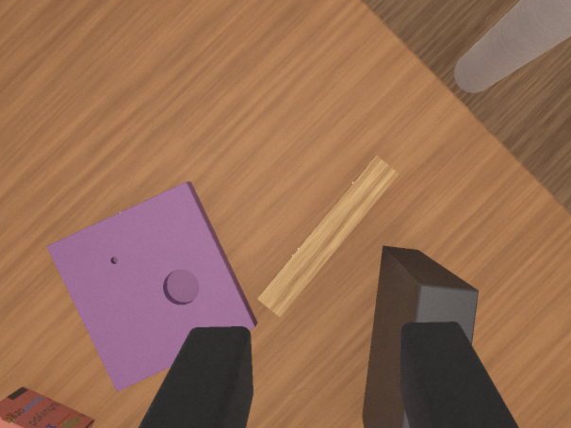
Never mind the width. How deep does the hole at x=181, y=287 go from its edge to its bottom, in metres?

0.010

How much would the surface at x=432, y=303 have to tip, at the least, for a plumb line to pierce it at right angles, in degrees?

0

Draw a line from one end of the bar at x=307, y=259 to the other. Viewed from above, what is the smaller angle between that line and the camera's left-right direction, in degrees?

50

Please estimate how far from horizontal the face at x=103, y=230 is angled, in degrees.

0

